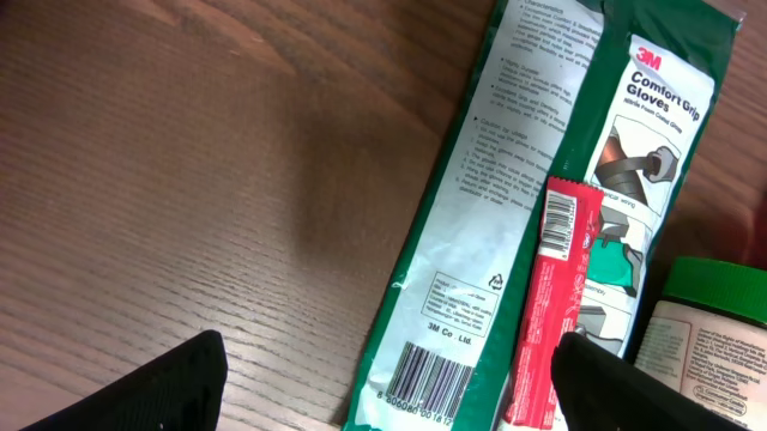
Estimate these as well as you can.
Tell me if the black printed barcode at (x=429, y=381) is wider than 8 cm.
No
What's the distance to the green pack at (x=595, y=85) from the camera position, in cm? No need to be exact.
Around 20 cm
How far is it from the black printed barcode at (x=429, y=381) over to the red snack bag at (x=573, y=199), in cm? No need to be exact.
Around 12 cm
